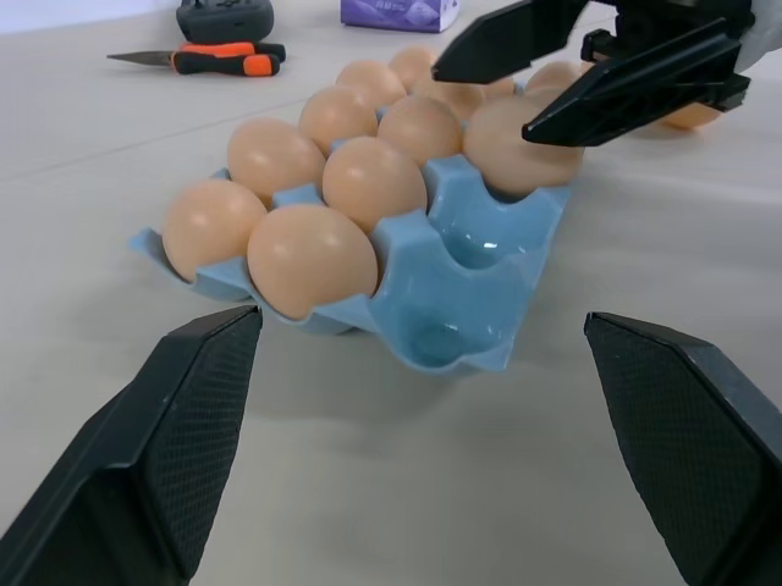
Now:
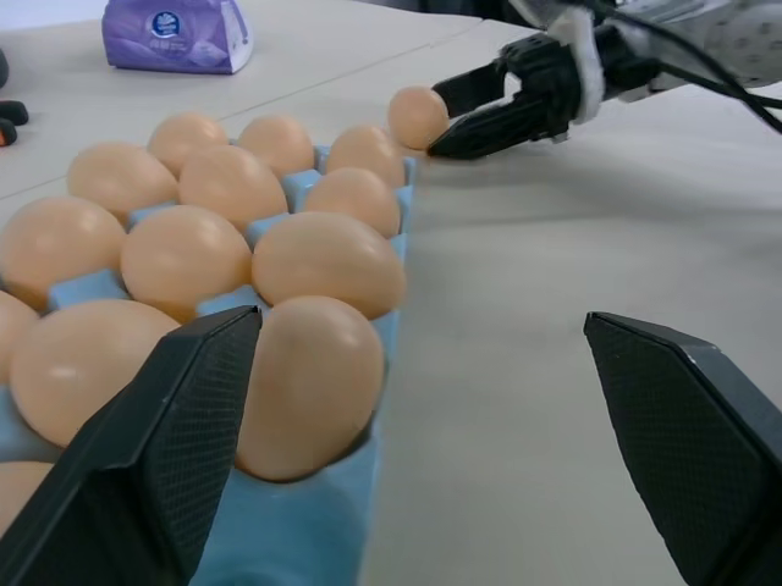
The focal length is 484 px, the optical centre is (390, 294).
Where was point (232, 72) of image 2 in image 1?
[440, 31]
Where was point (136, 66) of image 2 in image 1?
[362, 23]
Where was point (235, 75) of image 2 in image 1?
[441, 33]
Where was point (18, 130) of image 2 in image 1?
[280, 65]
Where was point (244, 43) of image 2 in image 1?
[454, 5]
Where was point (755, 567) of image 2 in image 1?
on the gripper
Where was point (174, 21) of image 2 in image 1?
out of view
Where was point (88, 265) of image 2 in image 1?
[350, 135]
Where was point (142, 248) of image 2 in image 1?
[390, 123]
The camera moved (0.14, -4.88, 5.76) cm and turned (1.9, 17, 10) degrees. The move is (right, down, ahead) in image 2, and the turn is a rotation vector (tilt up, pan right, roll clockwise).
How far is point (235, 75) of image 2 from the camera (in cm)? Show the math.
Same point in image 1: (441, 33)
Lens distortion: small
Without the rotation = (441, 33) rotated by (-1.9, -17, -10) degrees = (251, 54)
Parallax in y = 54 − 75 = -21 px
Pixels from centre = 54 − 294 = -240 px
Depth = (focal length × move down − pixels from centre × move ahead) ÷ parallax = (484 × (-4.88) − (-240) × 5.76) ÷ (-21) = (-2361.92 − (-1382.4)) ÷ (-21) = -979.52 ÷ (-21) = 46.6 cm
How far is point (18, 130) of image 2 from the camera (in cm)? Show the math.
Same point in image 1: (280, 65)
Lens distortion: small
Without the rotation = (280, 65) rotated by (-1.9, -17, -10) degrees = (73, 93)
Parallax in x = 73 − 18 = 55 px
Pixels from centre = 73 − 390 = -317 px
Depth = (focal length × move right − pixels from centre × move ahead) ÷ parallax = (484 × 0.14 − (-317) × 5.76) ÷ 55 = (67.76 − (-1825.92)) ÷ 55 = 1893.68 ÷ 55 = 34.4 cm
